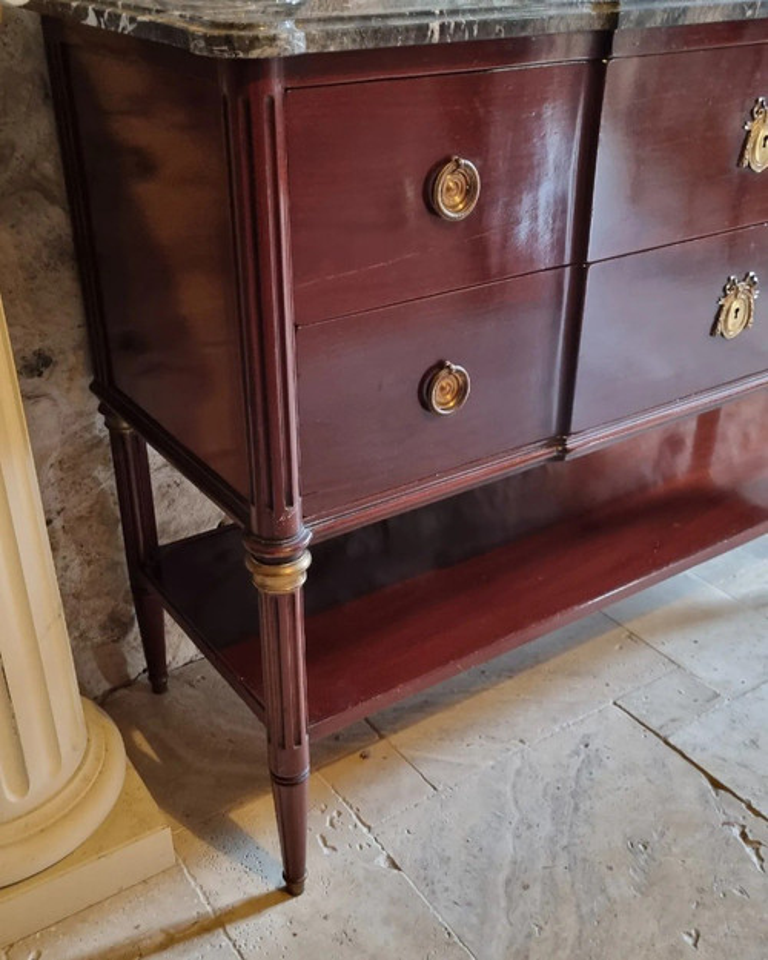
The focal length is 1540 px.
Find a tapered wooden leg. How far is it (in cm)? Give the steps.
Pixel: (284, 704)
Endpoints: (278, 562), (297, 894)
Span in the image = sqrt((297 - 278)**2 + (894 - 562)**2) = 333 px
True span ~ 36.9 cm
Depth = focal length * true span / span in the image = 1540 * 36.9 / 333 = 170.6 cm
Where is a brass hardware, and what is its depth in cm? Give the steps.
Pixel: (736, 306)
Endpoints: (725, 338), (750, 272)
Span in the image = sqrt((750 - 725)**2 + (338 - 272)**2) = 71 px
True span ~ 8.6 cm
Depth = focal length * true span / span in the image = 1540 * 8.6 / 71 = 186.5 cm
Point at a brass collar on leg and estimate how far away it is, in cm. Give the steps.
Pixel: (280, 573)
Endpoints: (252, 576), (307, 569)
Span in the image = sqrt((307 - 252)**2 + (576 - 569)**2) = 55 px
True span ~ 5.9 cm
Depth = focal length * true span / span in the image = 1540 * 5.9 / 55 = 165.2 cm
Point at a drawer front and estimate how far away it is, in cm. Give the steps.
Pixel: (400, 168)
Endpoints: (292, 235), (578, 128)
Span in the image = sqrt((578 - 292)**2 + (235 - 128)**2) = 305 px
True span ~ 30.5 cm
Depth = focal length * true span / span in the image = 1540 * 30.5 / 305 = 154.0 cm
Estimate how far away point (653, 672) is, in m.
2.245
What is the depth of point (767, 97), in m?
1.746
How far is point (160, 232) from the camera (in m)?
1.619
